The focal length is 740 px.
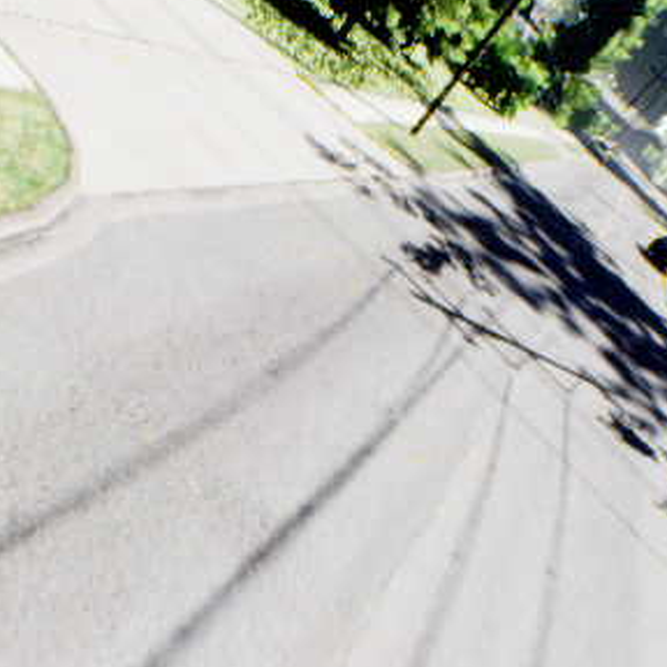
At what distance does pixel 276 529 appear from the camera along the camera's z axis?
593 centimetres

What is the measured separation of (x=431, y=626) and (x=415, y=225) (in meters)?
10.4

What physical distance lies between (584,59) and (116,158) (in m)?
69.2

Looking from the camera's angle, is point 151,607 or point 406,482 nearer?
point 151,607

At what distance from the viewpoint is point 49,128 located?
8308mm

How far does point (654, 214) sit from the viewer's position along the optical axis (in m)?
83.0

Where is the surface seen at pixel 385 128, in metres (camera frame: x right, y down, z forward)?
(1.29, -5.01, 20.13)

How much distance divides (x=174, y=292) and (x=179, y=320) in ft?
1.46

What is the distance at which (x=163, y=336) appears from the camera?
22.8ft

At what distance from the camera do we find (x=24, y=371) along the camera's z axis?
548 centimetres

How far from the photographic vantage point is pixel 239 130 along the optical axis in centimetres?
1247

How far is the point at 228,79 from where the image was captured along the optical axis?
1427 centimetres

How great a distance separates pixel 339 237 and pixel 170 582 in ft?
26.3

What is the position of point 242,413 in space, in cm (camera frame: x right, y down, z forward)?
(-86, 77, 685)

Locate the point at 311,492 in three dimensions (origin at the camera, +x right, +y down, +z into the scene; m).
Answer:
(-0.21, 1.47, 6.62)

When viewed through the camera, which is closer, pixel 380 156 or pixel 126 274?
pixel 126 274

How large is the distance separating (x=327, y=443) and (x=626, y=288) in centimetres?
2491

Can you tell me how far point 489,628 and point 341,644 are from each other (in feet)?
6.88

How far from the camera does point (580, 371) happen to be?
1604cm

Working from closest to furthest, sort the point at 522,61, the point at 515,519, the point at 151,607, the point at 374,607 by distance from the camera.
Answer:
the point at 151,607
the point at 374,607
the point at 515,519
the point at 522,61

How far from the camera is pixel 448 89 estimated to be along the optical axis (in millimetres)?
21196

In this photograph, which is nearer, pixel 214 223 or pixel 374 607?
pixel 374 607

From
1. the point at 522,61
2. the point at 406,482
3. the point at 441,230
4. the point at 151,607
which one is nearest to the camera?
the point at 151,607
